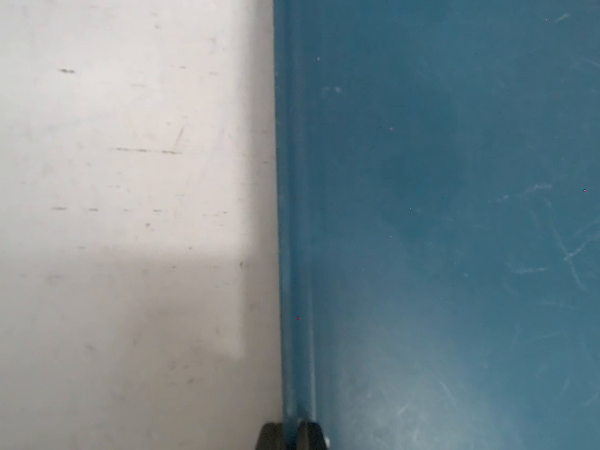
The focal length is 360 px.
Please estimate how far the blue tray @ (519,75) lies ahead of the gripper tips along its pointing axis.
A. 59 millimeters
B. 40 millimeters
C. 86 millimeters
A.
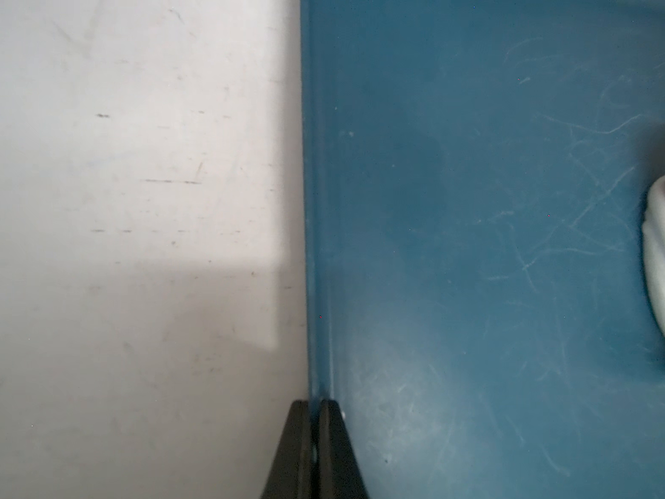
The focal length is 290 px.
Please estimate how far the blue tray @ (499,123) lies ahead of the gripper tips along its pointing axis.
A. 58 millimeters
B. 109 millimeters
A.
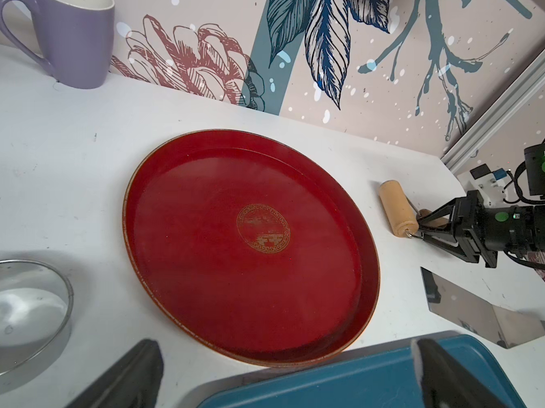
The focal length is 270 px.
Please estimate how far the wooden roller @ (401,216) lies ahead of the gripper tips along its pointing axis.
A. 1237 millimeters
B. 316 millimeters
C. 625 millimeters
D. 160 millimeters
B.
